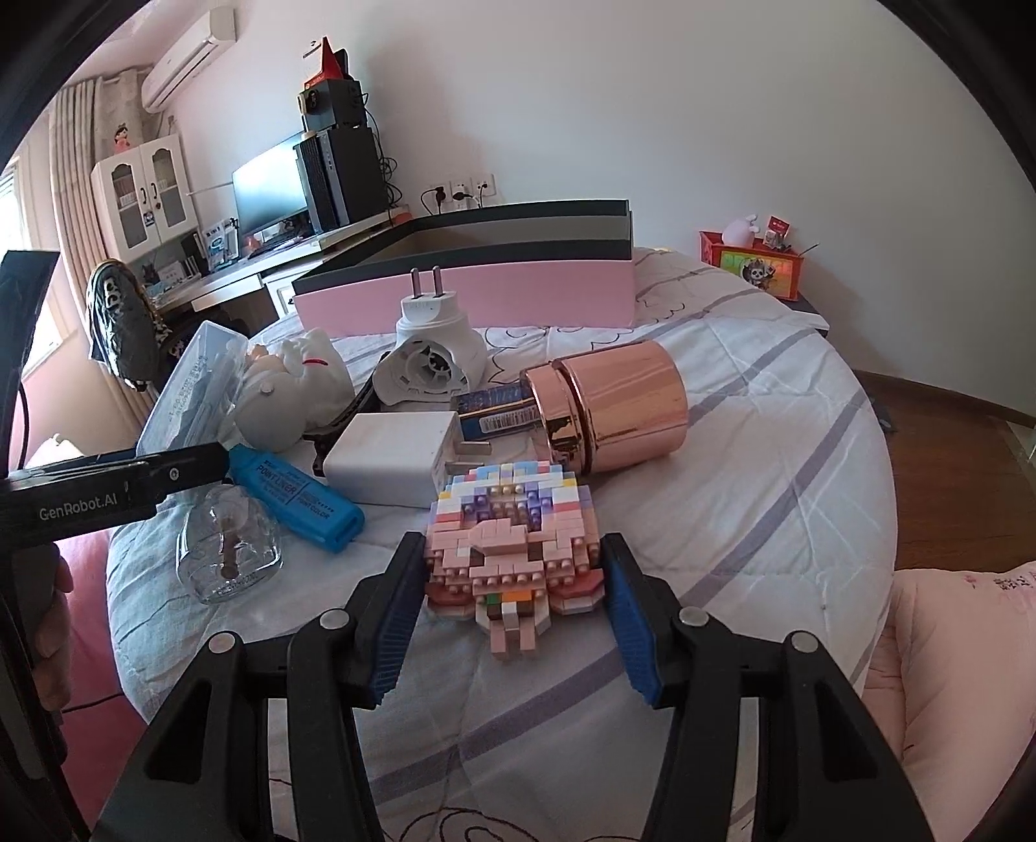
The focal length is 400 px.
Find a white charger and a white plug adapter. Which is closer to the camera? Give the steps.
White charger: at (390, 457), depth ≈ 14.7 cm
White plug adapter: at (437, 361), depth ≈ 20.5 cm
Depths: 14.7 < 20.5
Closer: white charger
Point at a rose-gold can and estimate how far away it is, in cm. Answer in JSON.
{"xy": [613, 407], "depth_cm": 12.8}
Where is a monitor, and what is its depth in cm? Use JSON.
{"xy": [267, 185], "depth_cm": 121.9}
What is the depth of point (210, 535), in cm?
12.8
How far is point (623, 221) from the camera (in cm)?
39.2
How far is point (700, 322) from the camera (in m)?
0.24
